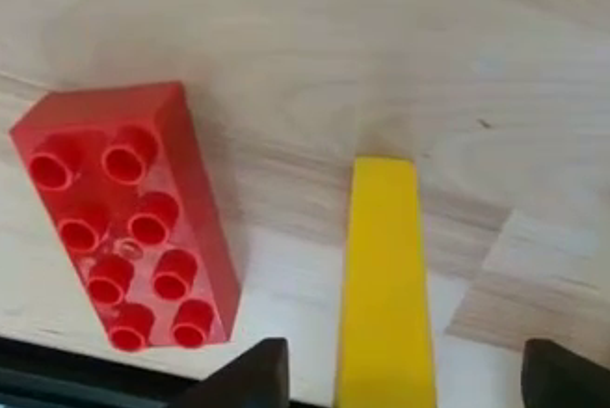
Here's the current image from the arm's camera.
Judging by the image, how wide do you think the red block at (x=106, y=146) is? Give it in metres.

0.04 m

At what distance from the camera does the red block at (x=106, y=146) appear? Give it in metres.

0.12 m

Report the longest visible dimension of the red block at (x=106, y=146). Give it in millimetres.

64 mm

